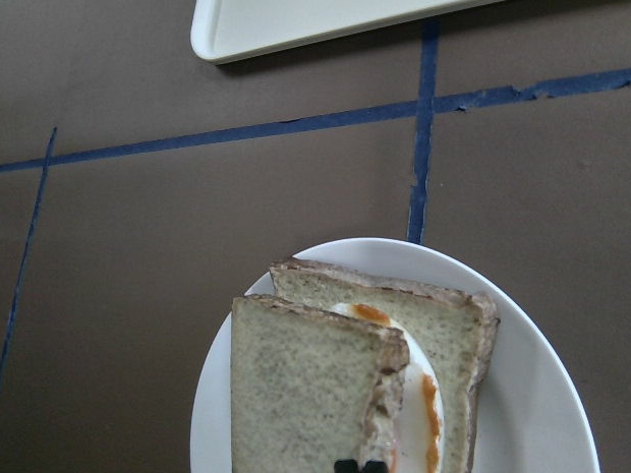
1. Which is farther out, the spot at pixel (592, 334) or the spot at pixel (65, 425)?
The spot at pixel (65, 425).
2. Please compute the straight-line distance between the spot at pixel (65, 425) and the spot at pixel (523, 217). Round it. Spell it out.
Fifteen inches.
3. Please estimate how far the spot at pixel (553, 151) lies from the spot at pixel (381, 298). Round it. Spell it out.
Four inches.
4. For this image, determine the depth of the spot at pixel (619, 142). Round it. Spell it out.
Eight inches.
5. What's the camera's distance to the spot at pixel (523, 217)? Round it. Spell it out.
Nine inches.
